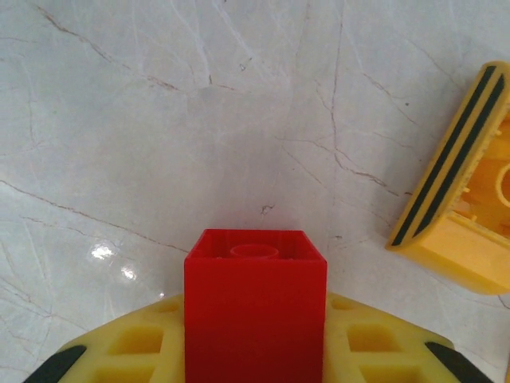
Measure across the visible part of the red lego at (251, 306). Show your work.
Actual size: about 2.9 cm
Edges: (184, 306), (324, 306)
Apparent size = 324 - 184 = 140 px
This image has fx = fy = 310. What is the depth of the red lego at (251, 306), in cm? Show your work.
Distance = focal length * actual size / apparent size = 310 * 2.9 / 140 = 6.4 cm
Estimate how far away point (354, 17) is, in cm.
9.7
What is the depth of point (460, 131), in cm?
9.0
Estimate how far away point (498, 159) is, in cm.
7.9
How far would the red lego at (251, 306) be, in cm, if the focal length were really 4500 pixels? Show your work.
Distance = focal length * actual size / apparent size = 4500 * 2.9 / 140 = 93.2 cm
